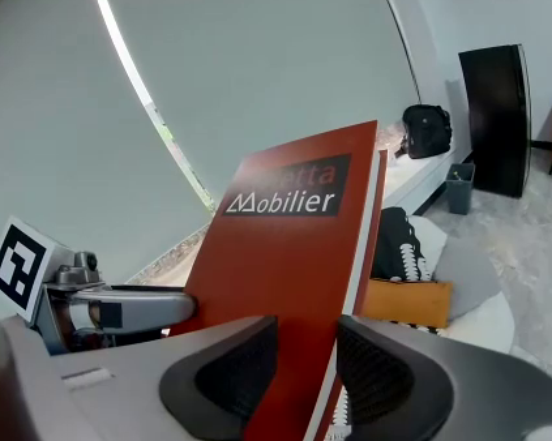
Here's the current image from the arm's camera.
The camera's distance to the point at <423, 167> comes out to 107.3 centimeters.
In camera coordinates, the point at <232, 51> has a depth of 73.0 centimeters.
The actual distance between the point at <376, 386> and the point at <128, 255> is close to 108.2 centimeters.
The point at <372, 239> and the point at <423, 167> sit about 136.7 centimeters from each other.
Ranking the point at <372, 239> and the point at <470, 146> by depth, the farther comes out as the point at <470, 146>.
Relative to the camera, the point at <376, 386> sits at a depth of 6.1 centimeters.
